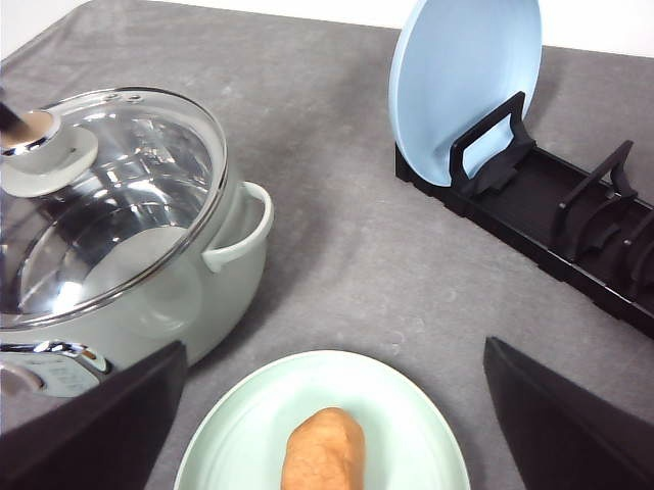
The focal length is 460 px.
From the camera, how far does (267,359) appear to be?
400 millimetres

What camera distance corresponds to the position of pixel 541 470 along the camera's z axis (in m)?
0.098

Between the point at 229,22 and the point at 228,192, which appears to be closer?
the point at 228,192

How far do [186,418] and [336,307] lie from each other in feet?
0.507

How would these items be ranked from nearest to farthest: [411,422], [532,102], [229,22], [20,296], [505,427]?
[505,427]
[411,422]
[20,296]
[532,102]
[229,22]

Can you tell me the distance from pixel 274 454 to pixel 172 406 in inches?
10.29

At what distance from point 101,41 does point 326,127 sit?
0.470 meters

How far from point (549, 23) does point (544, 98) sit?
0.416ft

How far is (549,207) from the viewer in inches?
17.92

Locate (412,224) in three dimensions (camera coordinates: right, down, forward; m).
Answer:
(0.078, -0.020, 0.472)

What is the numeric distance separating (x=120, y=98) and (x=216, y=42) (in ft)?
1.269

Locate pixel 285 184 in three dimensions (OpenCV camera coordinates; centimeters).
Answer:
(-5.7, -6.8, 52.6)

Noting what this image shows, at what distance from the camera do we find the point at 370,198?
0.499 meters

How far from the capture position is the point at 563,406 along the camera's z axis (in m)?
0.089

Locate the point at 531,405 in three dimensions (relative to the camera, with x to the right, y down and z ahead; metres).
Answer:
(0.042, 0.035, 0.100)

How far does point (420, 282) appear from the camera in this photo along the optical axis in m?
0.429

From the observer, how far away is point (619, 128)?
52.1cm

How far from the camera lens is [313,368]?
0.370 metres

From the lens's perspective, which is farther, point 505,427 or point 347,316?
point 347,316

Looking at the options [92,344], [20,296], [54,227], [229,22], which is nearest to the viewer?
[92,344]

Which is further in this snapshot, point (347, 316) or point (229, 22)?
point (229, 22)

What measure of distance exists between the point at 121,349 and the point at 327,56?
51.6cm

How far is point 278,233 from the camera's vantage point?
484mm
